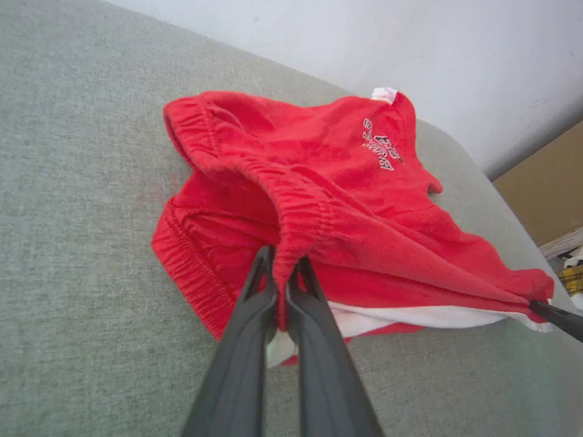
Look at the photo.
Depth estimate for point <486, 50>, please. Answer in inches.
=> Approximately 22.1 inches.
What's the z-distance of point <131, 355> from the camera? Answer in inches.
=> Point <131, 355> sits about 4.8 inches away.
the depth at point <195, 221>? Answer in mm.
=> It's about 143 millimetres away.
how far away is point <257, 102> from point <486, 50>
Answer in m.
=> Looks like 0.587 metres.
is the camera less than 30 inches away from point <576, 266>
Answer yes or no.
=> no
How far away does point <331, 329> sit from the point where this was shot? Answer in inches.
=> Somewhere near 2.7 inches.
